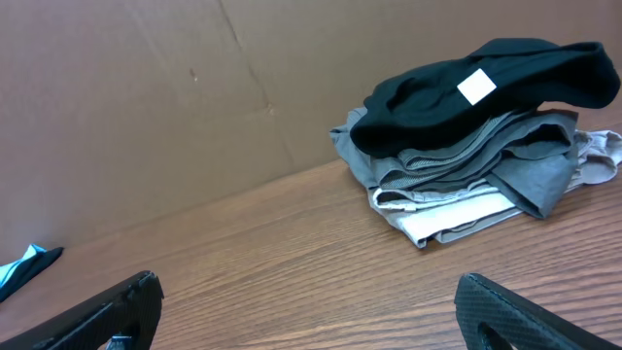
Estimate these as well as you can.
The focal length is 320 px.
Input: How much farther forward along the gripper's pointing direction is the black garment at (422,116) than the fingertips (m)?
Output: Around 0.25 m.
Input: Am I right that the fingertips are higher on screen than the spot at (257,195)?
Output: No.
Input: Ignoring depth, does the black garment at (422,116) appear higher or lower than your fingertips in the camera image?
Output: Higher.
